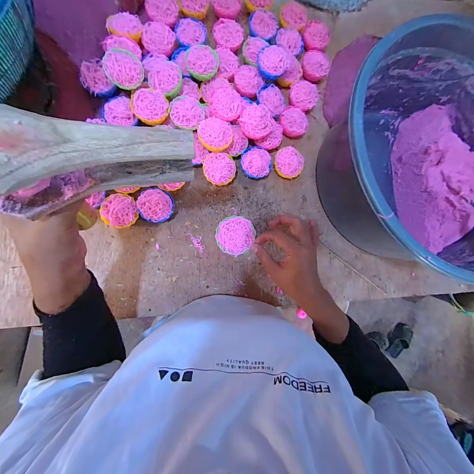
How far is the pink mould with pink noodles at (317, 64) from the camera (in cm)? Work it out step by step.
Opposite edges: (315, 50), (315, 83)
Physical span: about 7.1 cm
Span in the image = 83 - 50 = 33 px
Focal length: about 210 px
Distance = focal length * physical span / span in the image = 210 * 7.1 / 33 = 45.2 cm
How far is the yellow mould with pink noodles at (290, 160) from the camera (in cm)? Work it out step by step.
Opposite edges: (289, 146), (288, 179)
Physical span: about 6.9 cm
Span in the image = sqrt((289 - 288)^2 + (179 - 146)^2) = 33 px
Distance = focal length * physical span / span in the image = 210 * 6.9 / 33 = 43.9 cm
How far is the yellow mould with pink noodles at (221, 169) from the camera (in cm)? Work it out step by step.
Opposite edges: (202, 169), (236, 169)
Physical span: about 6.7 cm
Span in the image = 236 - 202 = 34 px
Distance = focal length * physical span / span in the image = 210 * 6.7 / 34 = 41.4 cm
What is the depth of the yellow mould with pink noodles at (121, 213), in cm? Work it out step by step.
Opposite edges: (99, 212), (138, 212)
Physical span: about 7.0 cm
Span in the image = 138 - 99 = 39 px
Distance = focal length * physical span / span in the image = 210 * 7.0 / 39 = 37.7 cm
